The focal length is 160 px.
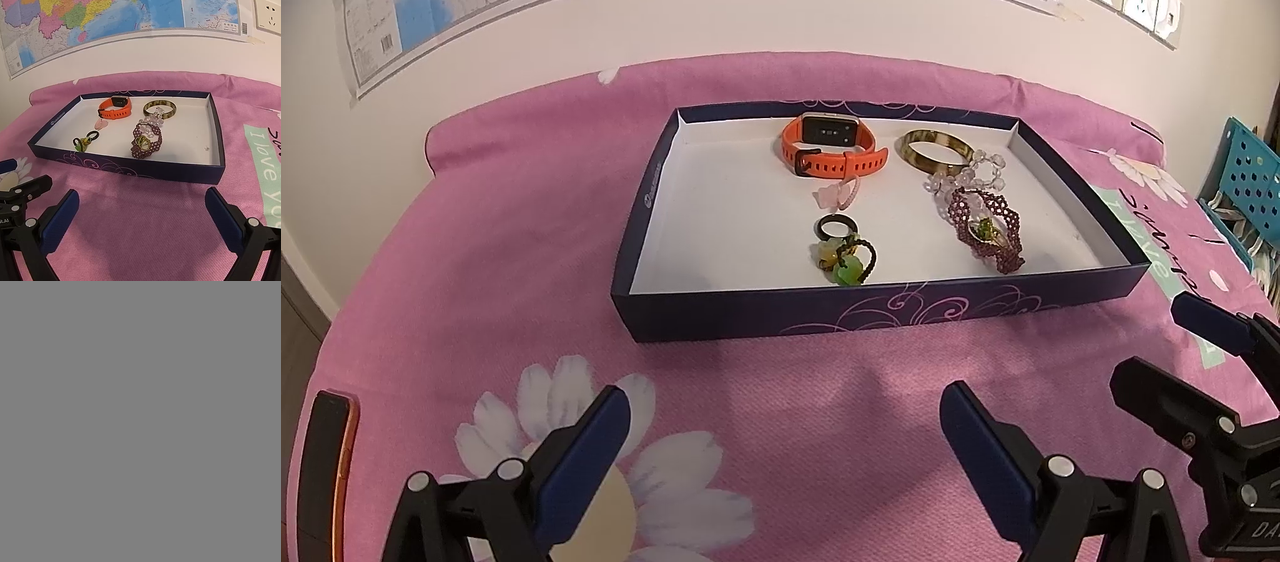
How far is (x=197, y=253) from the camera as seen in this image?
0.334 ft

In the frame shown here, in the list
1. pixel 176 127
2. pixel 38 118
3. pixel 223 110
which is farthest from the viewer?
pixel 38 118

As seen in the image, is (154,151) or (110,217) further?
(154,151)

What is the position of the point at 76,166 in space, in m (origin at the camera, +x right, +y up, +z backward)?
(-0.092, -0.037, -0.206)

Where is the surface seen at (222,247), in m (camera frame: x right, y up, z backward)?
(0.074, -0.096, -0.100)

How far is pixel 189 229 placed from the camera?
12.2 cm

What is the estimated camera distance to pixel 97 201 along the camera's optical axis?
6.32 inches

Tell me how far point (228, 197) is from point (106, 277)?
0.145 m

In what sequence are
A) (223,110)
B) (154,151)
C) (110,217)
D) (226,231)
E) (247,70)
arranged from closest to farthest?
1. (226,231)
2. (110,217)
3. (154,151)
4. (223,110)
5. (247,70)

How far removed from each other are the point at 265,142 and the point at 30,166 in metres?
0.394

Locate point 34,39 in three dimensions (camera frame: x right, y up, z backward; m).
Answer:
(-0.384, 0.374, -0.375)

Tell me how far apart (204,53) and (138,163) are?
0.315 meters

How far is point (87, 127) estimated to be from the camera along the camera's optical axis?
27.9cm

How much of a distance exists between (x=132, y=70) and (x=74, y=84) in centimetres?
19.6

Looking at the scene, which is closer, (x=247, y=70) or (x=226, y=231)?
(x=226, y=231)

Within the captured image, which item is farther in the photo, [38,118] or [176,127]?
[38,118]

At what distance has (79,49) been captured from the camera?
380 millimetres

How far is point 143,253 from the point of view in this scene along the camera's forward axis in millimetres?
111

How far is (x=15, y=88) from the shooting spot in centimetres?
56.4

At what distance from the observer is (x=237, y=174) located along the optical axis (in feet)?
0.518

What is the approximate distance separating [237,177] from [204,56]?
29.2 cm

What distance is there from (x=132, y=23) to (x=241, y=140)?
352 mm

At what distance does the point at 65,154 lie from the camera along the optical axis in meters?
0.195
